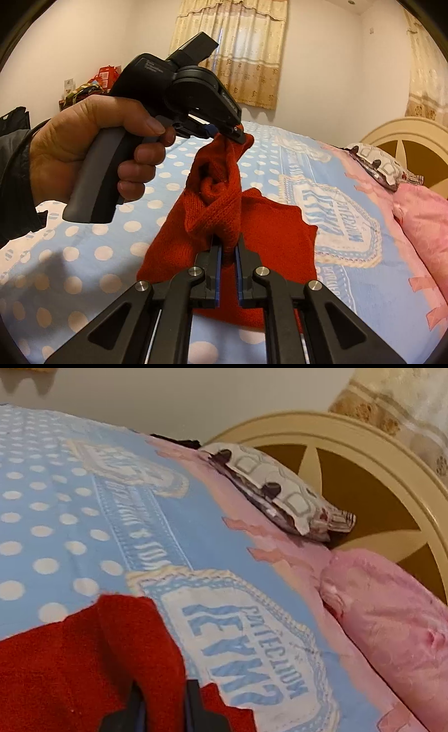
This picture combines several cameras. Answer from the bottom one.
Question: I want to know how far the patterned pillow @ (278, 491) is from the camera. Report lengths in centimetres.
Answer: Around 101.7 cm.

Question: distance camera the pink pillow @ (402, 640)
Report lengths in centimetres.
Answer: I'd estimate 57.2 cm.

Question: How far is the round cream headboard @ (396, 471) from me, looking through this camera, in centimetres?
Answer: Depth: 101.7 cm.

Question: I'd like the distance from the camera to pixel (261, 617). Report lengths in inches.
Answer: I'd say 19.1 in.

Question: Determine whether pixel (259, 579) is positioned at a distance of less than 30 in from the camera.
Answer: Yep

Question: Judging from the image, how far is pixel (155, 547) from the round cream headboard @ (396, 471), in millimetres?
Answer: Somewhere around 1007 mm.

